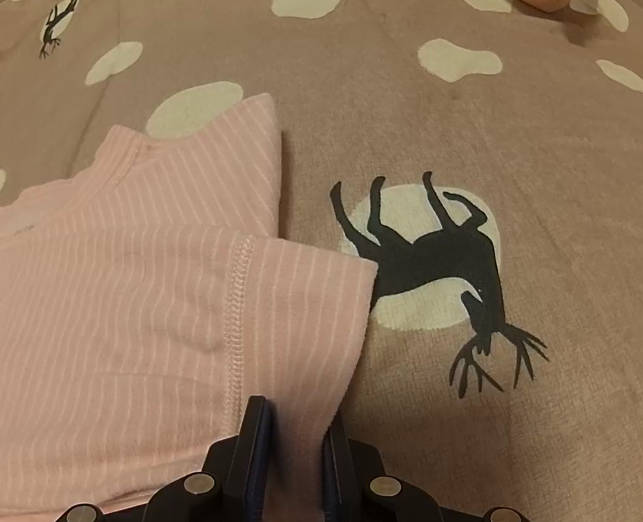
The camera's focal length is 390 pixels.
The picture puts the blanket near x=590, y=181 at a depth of 17 cm.
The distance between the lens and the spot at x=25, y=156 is 25 cm.
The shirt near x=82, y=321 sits 13 cm from the camera.
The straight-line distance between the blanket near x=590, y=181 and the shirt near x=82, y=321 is 25 cm.
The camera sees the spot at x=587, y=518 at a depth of 8 cm.
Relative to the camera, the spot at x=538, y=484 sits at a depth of 9 cm.
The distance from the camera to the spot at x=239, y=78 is 26 cm.
